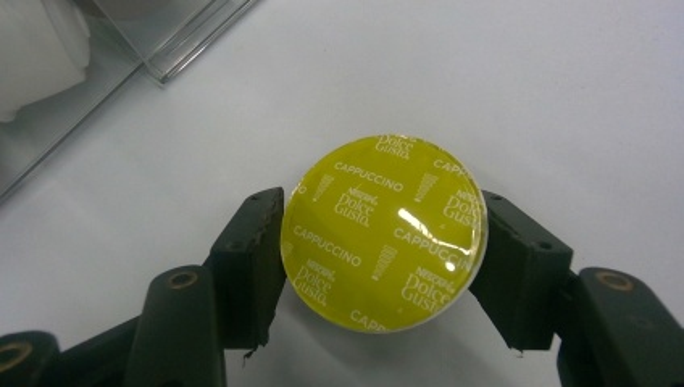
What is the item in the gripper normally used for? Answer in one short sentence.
It is used in a capsule coffee machine to make a hot drink.
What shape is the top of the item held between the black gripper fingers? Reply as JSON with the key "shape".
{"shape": "circle"}
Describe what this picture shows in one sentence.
A black gripper holds a yellow-green Nescafé Dolce Gusto cappuccino capsule above a white surface, with part of a clear plastic container in the top left corner.
Give the depth of the round coffee capsule at 384,242 relative to the camera. I need it in cm. Format: JSON
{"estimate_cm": 7.9}
how far away is the spot at 389,199 from the round coffee capsule at 384,242
I need it in cm. Format: JSON
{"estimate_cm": 1.0}
camera to the spot at 178,174 distance pls
I need it in cm. Format: JSON
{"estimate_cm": 13.1}
